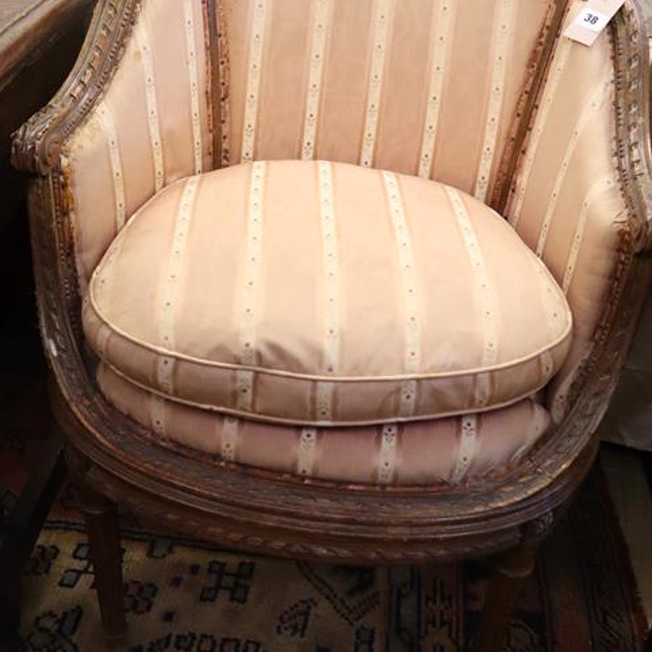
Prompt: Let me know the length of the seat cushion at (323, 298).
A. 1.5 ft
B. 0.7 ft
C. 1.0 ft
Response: A

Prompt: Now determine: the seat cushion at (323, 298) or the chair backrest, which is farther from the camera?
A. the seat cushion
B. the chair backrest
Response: B

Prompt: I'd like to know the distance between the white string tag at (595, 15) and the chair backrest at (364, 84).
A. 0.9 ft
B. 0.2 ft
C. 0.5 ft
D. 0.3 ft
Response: A

